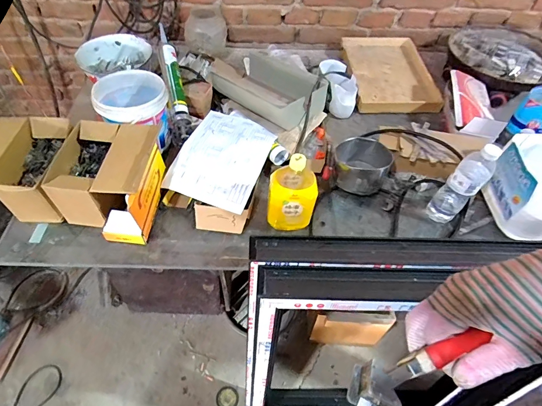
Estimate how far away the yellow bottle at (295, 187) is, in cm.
72.6
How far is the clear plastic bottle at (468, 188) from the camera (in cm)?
72.6
